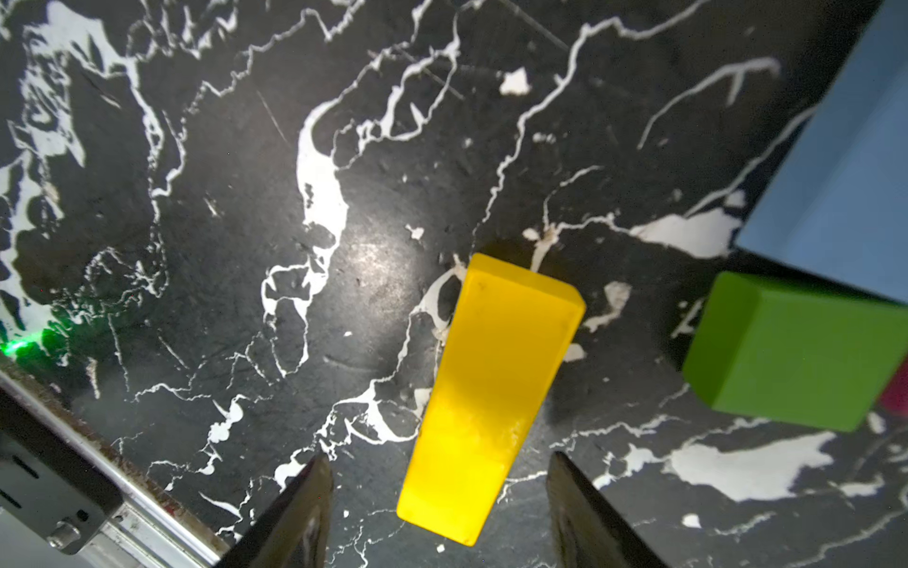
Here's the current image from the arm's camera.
* **the green block vert. offset from the gripper's centerline, wrist cam:** 44 mm up
* **the loose yellow bar vert. offset from the gripper's centerline, wrist cam:** 27 mm up
* **the green block z distance from camera:** 70 mm
* **TCP lateral offset to the loose yellow bar:** 13 mm to the right
